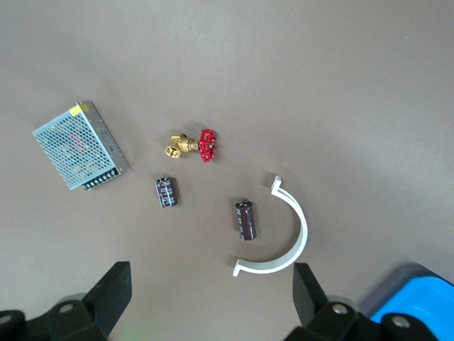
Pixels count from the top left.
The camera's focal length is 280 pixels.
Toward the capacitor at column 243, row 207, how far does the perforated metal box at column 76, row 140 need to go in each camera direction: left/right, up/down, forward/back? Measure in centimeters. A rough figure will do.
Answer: Right: 27 cm, down: 11 cm and forward: 2 cm.
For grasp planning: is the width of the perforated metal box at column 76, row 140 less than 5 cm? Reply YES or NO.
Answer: NO.
